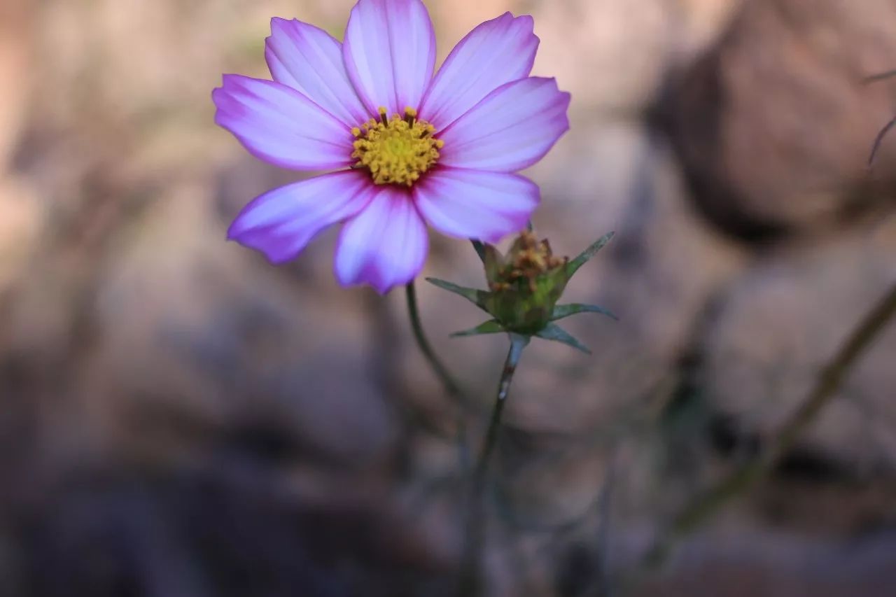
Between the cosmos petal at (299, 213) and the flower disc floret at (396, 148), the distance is 0.029 m.
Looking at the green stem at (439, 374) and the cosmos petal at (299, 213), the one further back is the green stem.
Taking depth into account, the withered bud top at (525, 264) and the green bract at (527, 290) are 0.005 m apart.
